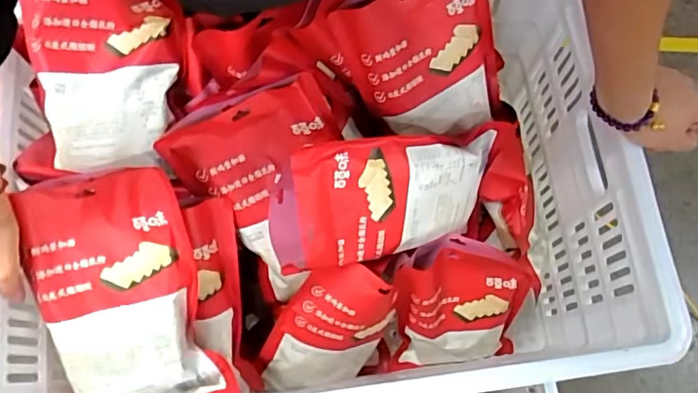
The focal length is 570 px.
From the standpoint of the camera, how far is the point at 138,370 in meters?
0.61

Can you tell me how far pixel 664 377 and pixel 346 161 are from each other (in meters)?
0.97

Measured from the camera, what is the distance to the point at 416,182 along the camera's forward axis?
629 millimetres

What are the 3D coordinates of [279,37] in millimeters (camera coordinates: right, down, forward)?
(-76, -175, 627)

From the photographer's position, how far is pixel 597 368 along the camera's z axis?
0.51 meters

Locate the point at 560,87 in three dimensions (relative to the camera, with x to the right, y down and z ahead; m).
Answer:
(0.267, -0.138, 0.698)

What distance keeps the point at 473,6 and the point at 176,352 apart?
1.629ft

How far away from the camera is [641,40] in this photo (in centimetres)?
45.5

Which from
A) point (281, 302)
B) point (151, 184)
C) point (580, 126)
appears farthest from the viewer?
point (281, 302)

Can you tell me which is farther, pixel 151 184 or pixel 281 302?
pixel 281 302

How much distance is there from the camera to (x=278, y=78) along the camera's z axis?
0.60m

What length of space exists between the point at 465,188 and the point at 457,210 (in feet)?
0.10

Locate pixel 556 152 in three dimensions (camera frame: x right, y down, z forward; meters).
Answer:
(0.272, -0.058, 0.725)

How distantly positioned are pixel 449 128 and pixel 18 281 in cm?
48.6

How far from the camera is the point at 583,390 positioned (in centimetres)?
127.0

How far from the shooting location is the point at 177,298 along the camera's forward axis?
61.2cm

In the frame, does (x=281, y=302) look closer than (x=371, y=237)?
No

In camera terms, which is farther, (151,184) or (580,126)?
(580,126)

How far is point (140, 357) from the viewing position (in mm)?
606

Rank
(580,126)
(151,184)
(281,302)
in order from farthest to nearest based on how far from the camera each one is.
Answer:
(281,302) > (580,126) > (151,184)

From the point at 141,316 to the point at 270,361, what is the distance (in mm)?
203

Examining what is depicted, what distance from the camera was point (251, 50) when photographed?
24.92 inches

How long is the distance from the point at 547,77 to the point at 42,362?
68.6 cm
